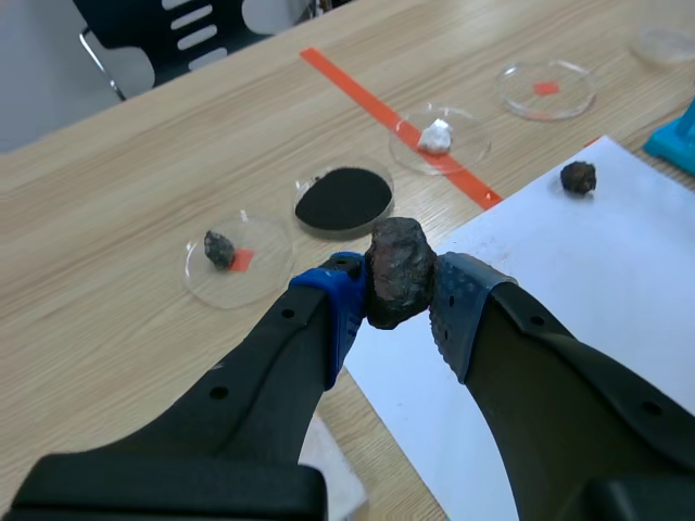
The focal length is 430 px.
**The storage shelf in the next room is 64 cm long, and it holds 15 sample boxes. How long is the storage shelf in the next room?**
64 cm

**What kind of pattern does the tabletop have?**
It has a light wood-grain pattern with fine streaks.

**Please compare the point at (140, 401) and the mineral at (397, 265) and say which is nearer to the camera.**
the mineral at (397, 265)

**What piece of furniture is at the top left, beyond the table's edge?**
Chair

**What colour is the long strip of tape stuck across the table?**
Red-orange

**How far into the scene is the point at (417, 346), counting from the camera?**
280mm

